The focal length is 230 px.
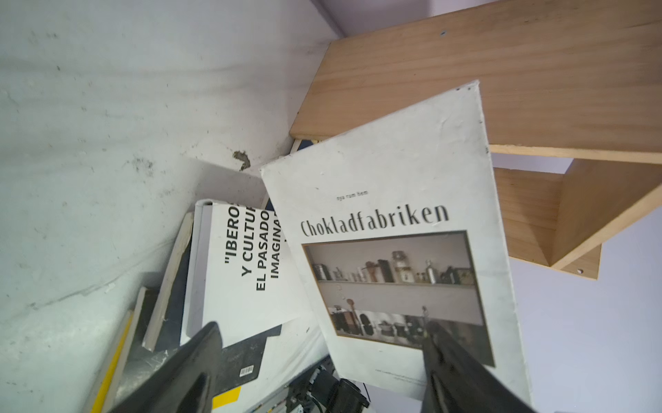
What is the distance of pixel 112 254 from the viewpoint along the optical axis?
24.4 centimetres

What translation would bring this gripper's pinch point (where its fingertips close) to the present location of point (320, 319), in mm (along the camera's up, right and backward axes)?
(-68, -4, -160)

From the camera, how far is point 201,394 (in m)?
0.080

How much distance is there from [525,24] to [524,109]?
0.104 m

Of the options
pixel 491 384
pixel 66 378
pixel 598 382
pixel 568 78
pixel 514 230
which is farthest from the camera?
pixel 598 382

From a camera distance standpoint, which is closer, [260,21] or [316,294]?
[316,294]

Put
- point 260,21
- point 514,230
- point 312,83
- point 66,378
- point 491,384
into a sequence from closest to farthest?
point 491,384, point 66,378, point 260,21, point 312,83, point 514,230

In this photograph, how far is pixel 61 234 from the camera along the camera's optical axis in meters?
0.212

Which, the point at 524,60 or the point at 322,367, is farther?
the point at 322,367

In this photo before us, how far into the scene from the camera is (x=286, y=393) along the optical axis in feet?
1.767

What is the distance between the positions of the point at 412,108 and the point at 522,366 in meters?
0.179

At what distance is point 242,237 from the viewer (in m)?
0.296

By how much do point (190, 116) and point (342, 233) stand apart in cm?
22.9

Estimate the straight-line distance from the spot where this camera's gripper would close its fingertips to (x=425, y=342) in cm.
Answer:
4.2

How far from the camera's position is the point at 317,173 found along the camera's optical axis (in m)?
0.193

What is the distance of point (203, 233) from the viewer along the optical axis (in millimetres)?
270

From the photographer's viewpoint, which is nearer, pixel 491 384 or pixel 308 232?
pixel 491 384

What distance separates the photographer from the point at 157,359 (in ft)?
0.878

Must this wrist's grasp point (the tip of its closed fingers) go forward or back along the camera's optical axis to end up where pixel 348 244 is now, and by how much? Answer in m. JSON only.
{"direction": "forward", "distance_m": 0.103}

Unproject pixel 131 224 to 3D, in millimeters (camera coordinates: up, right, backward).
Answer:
(-21, -209, -252)

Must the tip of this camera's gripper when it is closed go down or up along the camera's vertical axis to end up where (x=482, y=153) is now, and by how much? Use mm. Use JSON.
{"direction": "up", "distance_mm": 77}

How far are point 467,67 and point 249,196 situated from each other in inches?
12.93

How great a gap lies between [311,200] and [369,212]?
54 mm

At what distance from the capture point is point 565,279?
0.590 m

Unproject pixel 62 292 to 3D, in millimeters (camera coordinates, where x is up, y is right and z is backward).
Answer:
(-79, -247, -219)

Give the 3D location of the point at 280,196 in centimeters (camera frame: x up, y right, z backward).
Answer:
(0.7, -4.2, -22.3)

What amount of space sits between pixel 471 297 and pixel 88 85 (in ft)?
1.164
